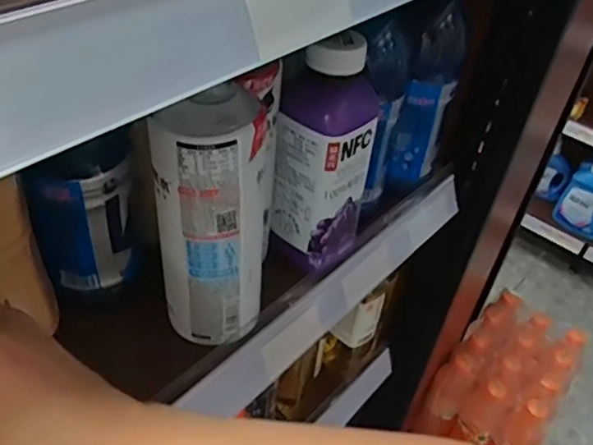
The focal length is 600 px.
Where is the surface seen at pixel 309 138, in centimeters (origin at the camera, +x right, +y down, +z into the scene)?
(0.9, -5.7, 40.9)

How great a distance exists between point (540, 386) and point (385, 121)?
25.02 inches

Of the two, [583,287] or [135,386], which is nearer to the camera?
[135,386]

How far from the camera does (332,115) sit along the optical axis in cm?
40.2

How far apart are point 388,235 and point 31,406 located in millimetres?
365

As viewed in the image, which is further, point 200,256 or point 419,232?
point 419,232

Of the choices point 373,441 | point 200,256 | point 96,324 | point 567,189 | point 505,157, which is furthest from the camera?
point 567,189

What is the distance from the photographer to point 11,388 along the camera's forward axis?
229mm

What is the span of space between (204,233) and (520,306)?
0.862m

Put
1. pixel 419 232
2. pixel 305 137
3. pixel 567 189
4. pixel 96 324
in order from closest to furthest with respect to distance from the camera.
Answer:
pixel 305 137 → pixel 96 324 → pixel 419 232 → pixel 567 189

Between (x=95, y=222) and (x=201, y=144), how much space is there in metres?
0.113

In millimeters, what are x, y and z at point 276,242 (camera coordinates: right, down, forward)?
(-17, 17, 493)

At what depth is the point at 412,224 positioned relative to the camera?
0.568m

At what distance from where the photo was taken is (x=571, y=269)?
2.157 metres

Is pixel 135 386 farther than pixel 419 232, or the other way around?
pixel 419 232

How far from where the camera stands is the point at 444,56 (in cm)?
49.1

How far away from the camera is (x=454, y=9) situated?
1.566ft

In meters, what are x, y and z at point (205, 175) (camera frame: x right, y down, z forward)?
(-0.049, -0.025, 0.323)

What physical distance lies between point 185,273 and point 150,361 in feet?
0.397

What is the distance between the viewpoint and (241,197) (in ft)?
1.118

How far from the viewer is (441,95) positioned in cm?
50.5

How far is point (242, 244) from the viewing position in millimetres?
365

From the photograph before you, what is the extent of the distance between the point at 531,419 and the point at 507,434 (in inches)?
1.90
